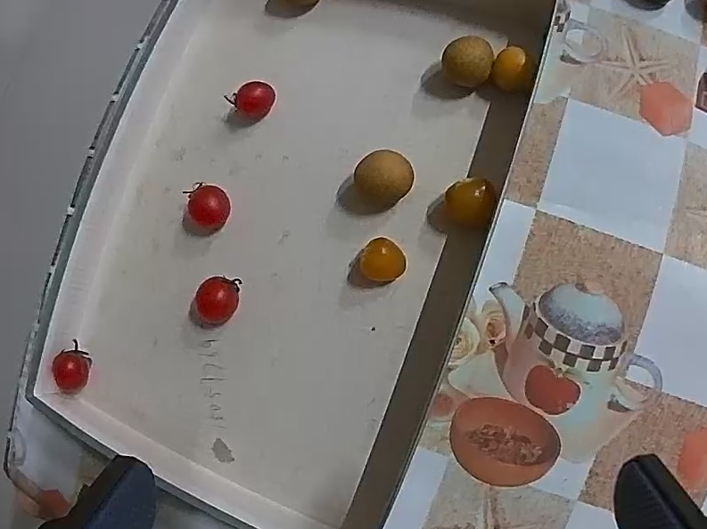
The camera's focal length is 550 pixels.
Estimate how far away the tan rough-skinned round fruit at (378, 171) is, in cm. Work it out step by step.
Actual size ≈ 2.5 cm
Endpoints: (362, 159), (407, 193)
Size in the image = √((407 - 362)² + (193 - 159)²) = 56 px
Depth = focal length · actual size / size in the image = 550 · 2.5 / 56 = 24.6 cm
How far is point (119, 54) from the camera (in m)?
0.973
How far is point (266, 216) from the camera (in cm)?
27.2
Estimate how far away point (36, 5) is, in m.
1.045
